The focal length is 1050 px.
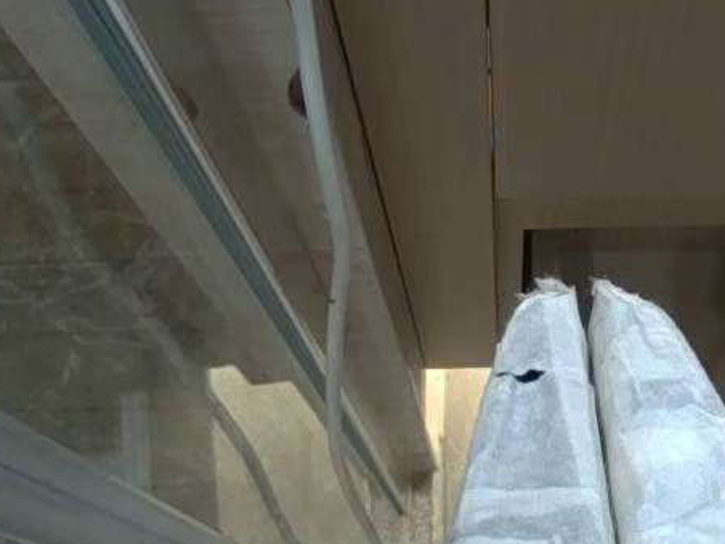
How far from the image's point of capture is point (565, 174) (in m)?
0.527

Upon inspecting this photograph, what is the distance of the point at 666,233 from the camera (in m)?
0.793

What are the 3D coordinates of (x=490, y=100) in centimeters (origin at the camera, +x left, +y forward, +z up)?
(-5.6, 46.6, 7.5)

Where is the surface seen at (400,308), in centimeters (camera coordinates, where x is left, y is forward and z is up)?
(-2.2, 63.8, -2.4)

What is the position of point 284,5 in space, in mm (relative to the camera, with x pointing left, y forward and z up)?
(23, 322, 78)

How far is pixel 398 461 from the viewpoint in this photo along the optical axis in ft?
2.844

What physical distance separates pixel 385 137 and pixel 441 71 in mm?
60

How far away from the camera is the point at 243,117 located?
37.5cm

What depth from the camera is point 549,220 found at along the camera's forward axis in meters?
0.615

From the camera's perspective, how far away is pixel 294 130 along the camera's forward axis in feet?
1.298

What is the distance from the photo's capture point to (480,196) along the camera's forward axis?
552mm

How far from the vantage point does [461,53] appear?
1.421ft

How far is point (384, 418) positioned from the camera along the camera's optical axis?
28.92 inches

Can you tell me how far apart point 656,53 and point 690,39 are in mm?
16
